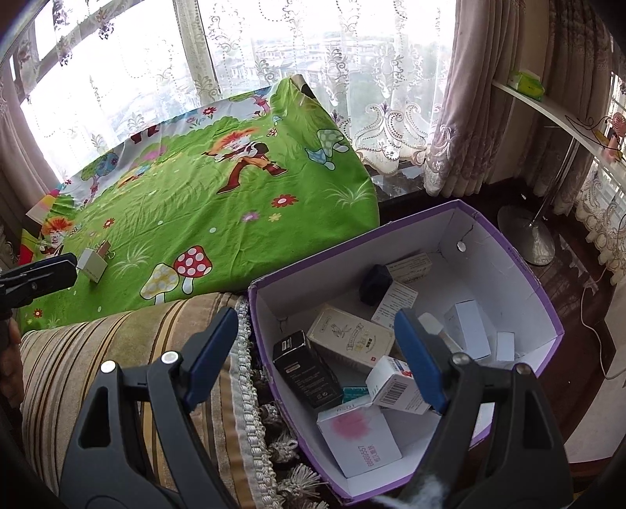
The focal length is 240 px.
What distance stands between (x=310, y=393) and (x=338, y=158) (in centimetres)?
31.9

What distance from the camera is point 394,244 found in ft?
0.990

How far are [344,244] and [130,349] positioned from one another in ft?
0.778

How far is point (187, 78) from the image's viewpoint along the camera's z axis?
1.858 ft

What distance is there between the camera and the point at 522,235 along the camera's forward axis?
0.928m

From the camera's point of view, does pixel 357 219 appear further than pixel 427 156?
No

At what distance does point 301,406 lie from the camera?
0.714 ft

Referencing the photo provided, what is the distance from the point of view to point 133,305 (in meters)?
0.242

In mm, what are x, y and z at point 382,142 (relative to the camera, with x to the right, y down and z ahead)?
(280, -432, 946)

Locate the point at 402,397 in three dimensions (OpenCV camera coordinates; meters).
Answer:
(0.084, 0.151, 0.190)

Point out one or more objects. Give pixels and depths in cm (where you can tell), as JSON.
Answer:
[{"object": "pink blot", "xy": [351, 425], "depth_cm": 18.9}, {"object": "white carton", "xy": [91, 266]}, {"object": "white shelf", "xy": [547, 110]}, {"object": "purple cardboard box", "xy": [520, 269], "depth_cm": 21.9}, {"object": "black carton", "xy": [304, 368], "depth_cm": 22.1}, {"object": "lamp stand", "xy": [527, 234]}]

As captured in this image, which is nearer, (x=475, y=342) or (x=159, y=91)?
(x=475, y=342)

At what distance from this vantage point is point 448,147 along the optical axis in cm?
83.5

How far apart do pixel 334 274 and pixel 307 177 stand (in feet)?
0.501

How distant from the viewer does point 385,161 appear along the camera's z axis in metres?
1.004

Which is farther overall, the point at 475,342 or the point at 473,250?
the point at 473,250

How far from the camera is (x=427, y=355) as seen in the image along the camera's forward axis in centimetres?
7.5
